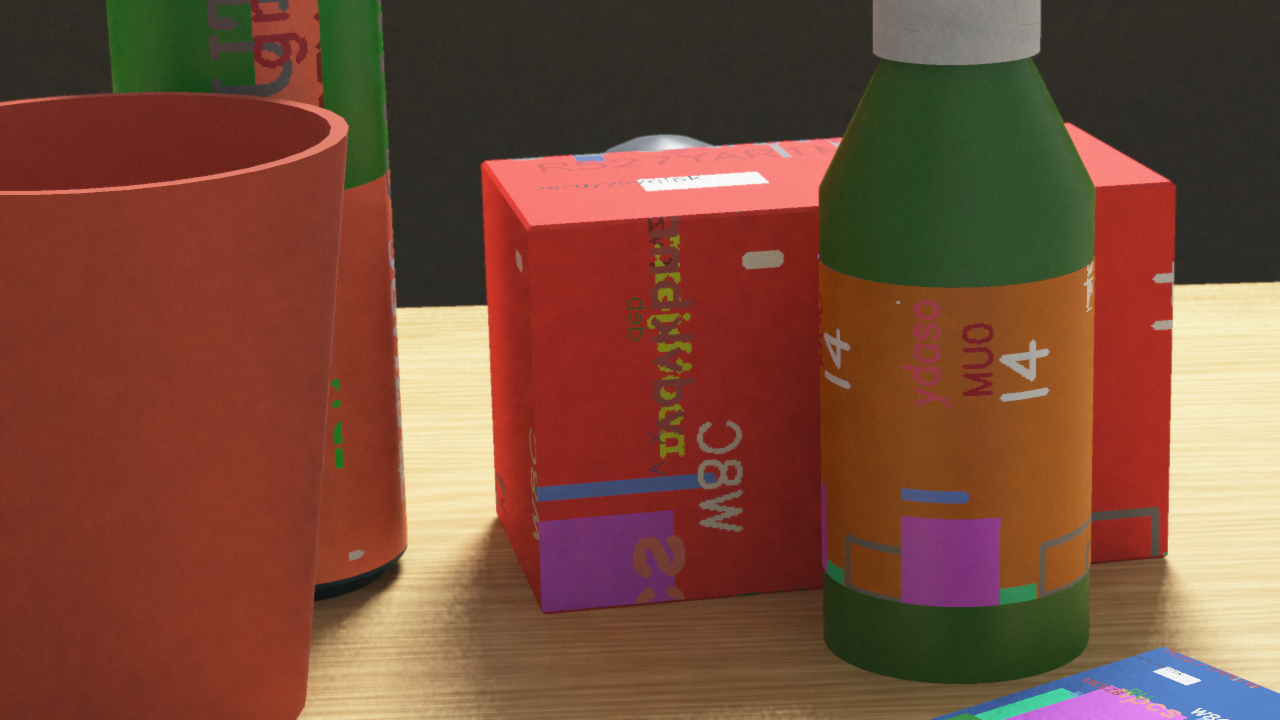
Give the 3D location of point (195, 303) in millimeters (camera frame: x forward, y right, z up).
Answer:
(490, -73, 9)

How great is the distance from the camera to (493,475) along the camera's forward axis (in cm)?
67.5

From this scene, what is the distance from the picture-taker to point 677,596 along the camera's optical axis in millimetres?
591

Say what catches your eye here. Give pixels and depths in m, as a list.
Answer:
- bottle (956, 357): 0.530 m

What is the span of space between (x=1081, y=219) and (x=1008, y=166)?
0.062 ft

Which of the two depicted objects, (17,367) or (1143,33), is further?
(1143,33)

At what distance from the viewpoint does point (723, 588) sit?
593 millimetres

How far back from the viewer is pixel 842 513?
55.2cm

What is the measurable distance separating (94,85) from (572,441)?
1.609 feet

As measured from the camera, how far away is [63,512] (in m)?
0.50

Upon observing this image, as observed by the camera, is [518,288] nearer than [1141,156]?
Yes

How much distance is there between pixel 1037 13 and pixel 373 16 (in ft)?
0.43

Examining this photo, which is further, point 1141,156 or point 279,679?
point 1141,156

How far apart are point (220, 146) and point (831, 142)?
0.14 m

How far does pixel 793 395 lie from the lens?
58.5 centimetres

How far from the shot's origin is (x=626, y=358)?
57.7 cm

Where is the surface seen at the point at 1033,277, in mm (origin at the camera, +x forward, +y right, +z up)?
(529, 69, 15)

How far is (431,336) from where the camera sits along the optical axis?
792 mm
